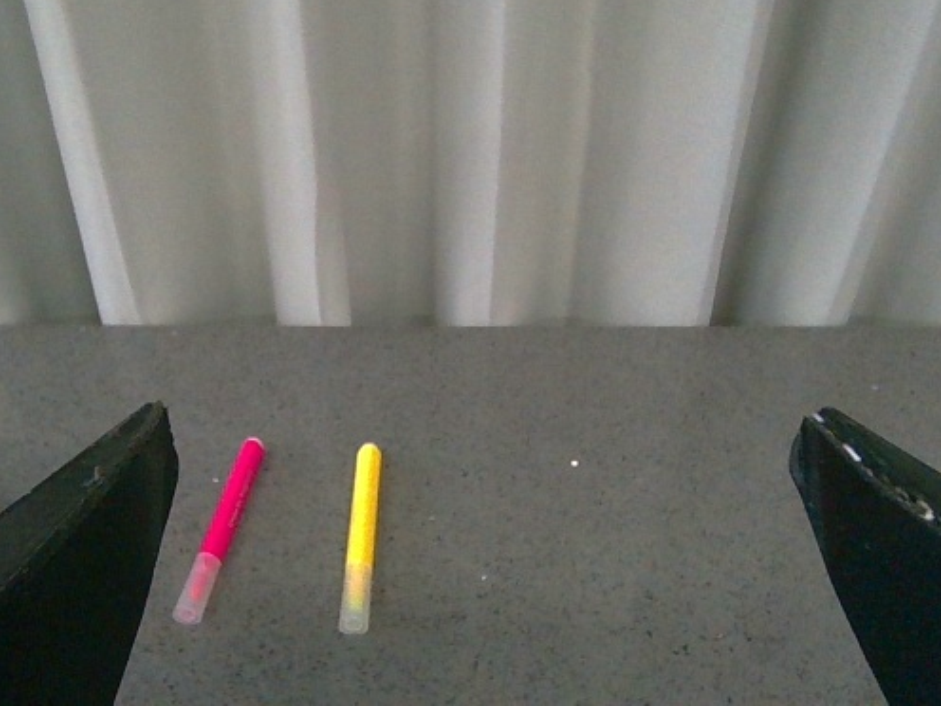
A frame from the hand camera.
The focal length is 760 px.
the pink pen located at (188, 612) lateral side vs the fingertips: left
measured depth of the pink pen: 40 cm
the pink pen vertical misalignment, end effector frame: down 30 cm
